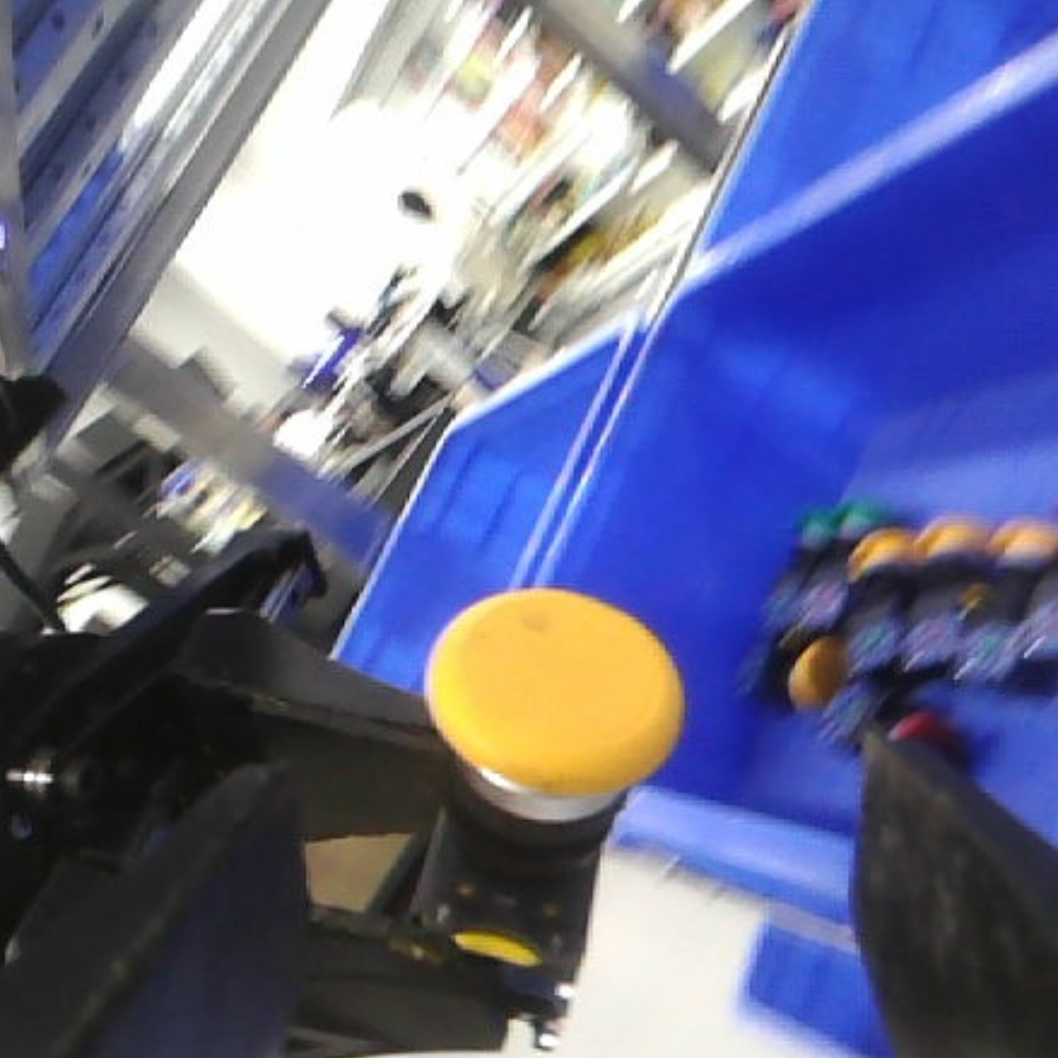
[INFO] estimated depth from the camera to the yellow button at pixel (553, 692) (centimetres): 16.0
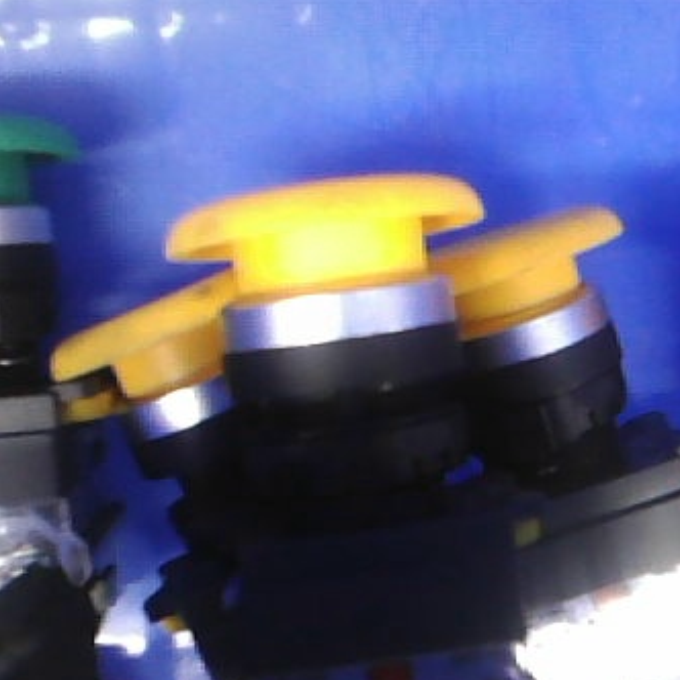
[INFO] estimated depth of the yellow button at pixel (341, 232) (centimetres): 11.6
